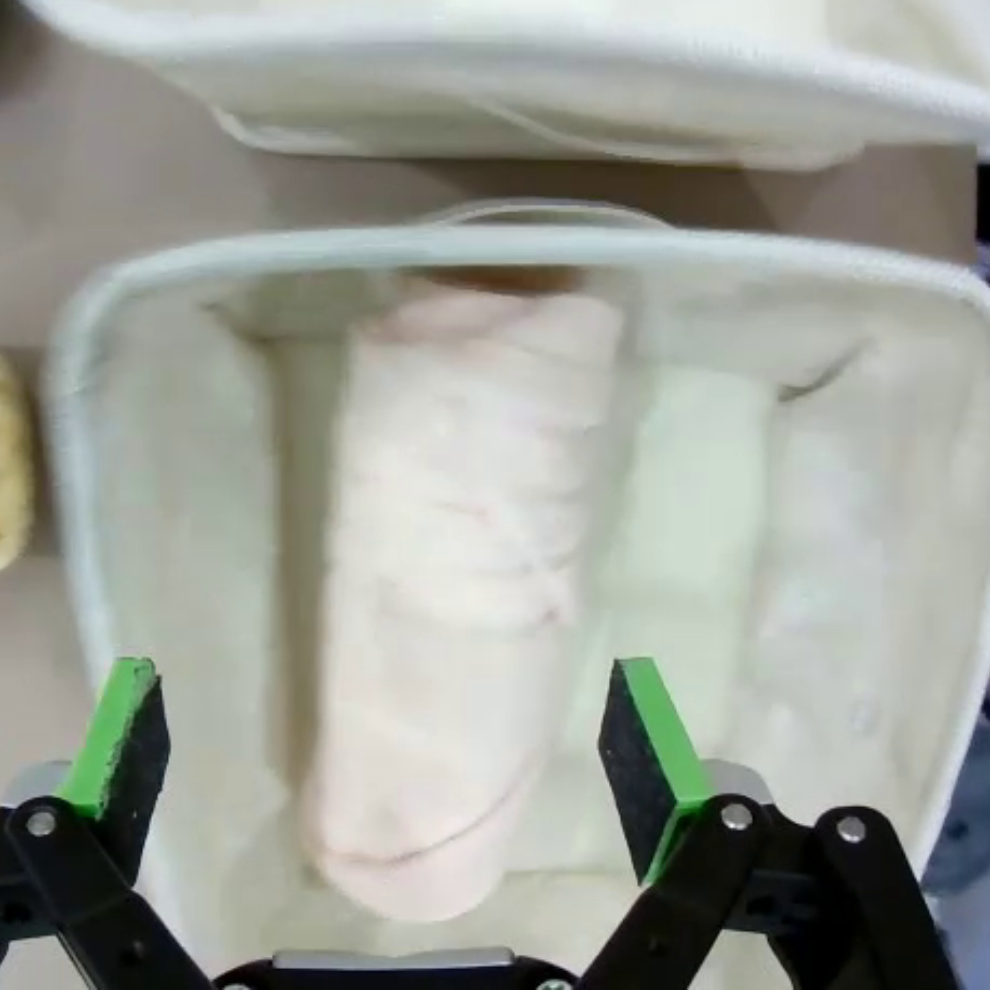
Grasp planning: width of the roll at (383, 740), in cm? 7 centimetres
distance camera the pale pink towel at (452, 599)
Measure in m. 0.20 metres
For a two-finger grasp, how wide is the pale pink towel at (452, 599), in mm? 74 millimetres
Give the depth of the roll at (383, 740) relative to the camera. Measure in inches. 9 inches
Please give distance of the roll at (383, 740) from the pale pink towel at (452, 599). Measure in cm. 5 centimetres
